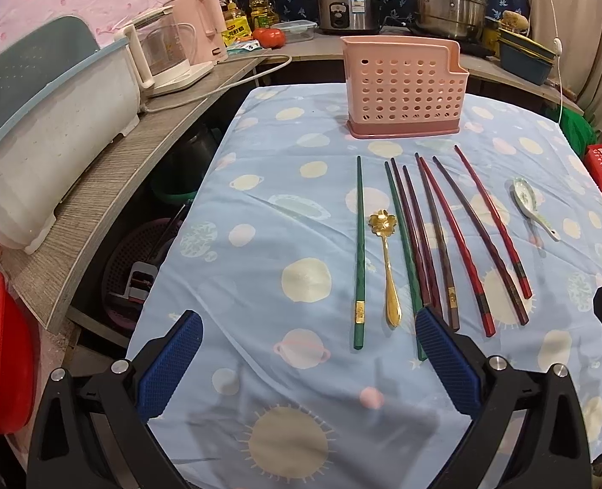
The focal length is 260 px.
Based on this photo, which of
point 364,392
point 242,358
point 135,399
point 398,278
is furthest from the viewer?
point 398,278

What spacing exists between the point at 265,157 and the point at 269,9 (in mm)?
893

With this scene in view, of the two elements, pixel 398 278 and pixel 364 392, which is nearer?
pixel 364 392

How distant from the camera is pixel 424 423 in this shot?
144mm

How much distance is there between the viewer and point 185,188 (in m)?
0.61

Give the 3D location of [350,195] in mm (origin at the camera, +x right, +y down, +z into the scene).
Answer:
(55, -54, 285)

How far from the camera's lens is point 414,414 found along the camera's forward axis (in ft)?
0.49

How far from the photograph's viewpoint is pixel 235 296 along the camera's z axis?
0.762 ft

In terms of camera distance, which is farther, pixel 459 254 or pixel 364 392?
pixel 459 254

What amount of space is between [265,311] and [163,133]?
0.31m

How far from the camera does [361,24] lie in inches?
26.46

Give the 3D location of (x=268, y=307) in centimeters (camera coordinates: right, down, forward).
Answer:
(-2.8, 5.5, 22.2)

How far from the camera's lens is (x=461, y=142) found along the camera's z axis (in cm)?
31.8

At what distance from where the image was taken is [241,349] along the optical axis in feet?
0.66

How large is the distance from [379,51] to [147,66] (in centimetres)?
50.0

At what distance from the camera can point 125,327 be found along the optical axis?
427 millimetres

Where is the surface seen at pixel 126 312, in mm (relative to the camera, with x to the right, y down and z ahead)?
(-374, 149, 457)

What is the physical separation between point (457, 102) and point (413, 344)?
1.139ft

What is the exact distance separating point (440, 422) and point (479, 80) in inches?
35.96

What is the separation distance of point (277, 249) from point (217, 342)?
0.349 ft

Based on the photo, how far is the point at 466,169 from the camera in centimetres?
28.6

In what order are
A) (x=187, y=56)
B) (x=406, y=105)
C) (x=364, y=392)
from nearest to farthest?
(x=364, y=392), (x=406, y=105), (x=187, y=56)

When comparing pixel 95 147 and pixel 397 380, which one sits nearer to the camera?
pixel 397 380
